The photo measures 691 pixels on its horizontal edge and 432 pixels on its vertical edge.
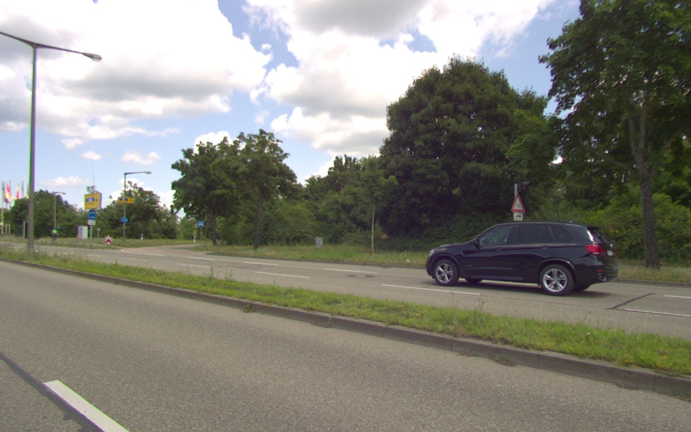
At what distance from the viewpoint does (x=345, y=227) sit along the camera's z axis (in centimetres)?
3681

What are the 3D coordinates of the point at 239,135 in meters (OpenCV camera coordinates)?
(-7.88, -5.81, 33.75)

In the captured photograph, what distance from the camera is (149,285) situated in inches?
424

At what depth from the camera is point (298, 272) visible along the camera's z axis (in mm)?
16775

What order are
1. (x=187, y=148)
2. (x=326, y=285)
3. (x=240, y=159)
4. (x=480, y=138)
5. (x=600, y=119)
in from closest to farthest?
(x=326, y=285) < (x=600, y=119) < (x=480, y=138) < (x=240, y=159) < (x=187, y=148)

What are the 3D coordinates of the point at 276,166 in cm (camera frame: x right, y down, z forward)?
(-478, -335, 3164)

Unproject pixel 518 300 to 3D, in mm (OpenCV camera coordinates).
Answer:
(3734, 1752, 9622)

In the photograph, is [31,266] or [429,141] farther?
[429,141]

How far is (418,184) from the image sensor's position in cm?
2706

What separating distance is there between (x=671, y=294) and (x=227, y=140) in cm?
2853

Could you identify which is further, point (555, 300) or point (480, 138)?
point (480, 138)

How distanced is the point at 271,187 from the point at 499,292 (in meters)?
22.8

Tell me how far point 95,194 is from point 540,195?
37.7m

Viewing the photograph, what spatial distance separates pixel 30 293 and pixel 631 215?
2404 centimetres

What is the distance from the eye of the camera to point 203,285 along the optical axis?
9.80 meters

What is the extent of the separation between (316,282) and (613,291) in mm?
7461

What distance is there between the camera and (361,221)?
37171 millimetres

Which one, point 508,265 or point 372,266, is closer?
point 508,265

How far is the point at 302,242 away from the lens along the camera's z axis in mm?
39149

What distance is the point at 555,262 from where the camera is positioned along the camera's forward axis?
10350mm

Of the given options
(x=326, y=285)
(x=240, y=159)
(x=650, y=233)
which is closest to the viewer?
(x=650, y=233)

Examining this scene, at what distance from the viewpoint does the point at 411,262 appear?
20.5 meters

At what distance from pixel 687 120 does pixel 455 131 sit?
472 inches
